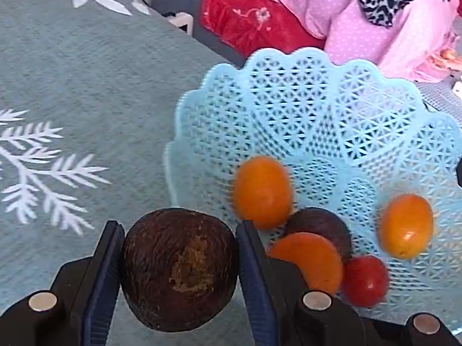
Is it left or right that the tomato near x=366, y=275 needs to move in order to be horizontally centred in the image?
left
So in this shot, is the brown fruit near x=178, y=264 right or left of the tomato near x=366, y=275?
left
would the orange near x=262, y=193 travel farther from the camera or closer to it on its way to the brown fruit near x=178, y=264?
closer
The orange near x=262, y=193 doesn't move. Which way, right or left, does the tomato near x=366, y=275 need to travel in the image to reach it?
left
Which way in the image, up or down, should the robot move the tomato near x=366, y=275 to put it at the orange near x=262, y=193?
up
